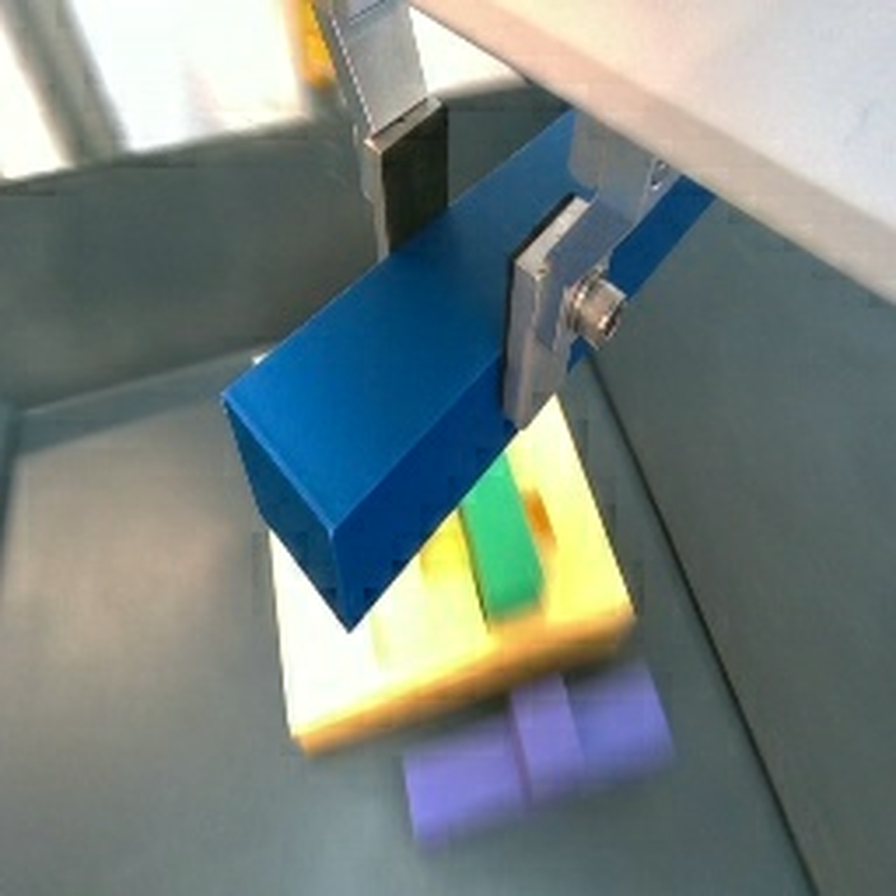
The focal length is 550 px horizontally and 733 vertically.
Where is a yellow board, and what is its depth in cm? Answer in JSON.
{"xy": [428, 645], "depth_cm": 35.4}
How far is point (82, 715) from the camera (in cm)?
38.6
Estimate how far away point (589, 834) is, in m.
0.355
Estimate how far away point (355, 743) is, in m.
0.379
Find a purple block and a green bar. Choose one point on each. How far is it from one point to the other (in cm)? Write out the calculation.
Purple block: pixel (547, 736), depth ≈ 28.6 cm
Green bar: pixel (495, 526), depth ≈ 36.0 cm
Offset across the image ≈ 7.8 cm
Depth offset = 36.0 − 28.6 = 7.4 cm
Straight-line distance = √(offset across the image² + depth offset²) = √(7.8² + 7.4²) = 10.8 cm
